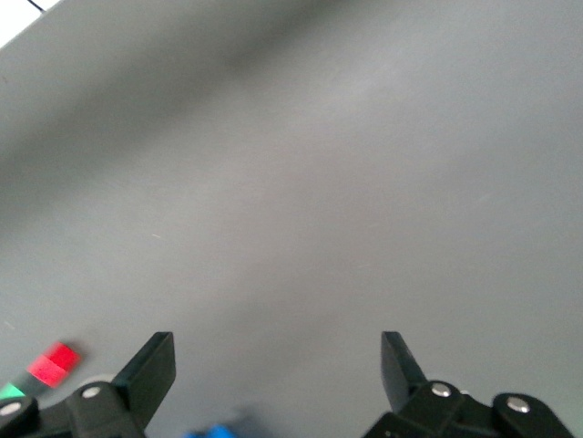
Point (x=561, y=26) — depth?
0.442 m.
what depth is point (x=12, y=253) at
0.493 m.
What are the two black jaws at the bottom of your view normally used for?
They are used for gripping and holding objects.
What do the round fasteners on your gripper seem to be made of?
Shiny metal
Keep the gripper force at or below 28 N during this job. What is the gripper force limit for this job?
28 N
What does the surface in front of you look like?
It is a plain, smooth grey surface with soft shadows across it.
Judge whether point (x=478, y=346) lies more than 0.67 m away from the camera.
No.
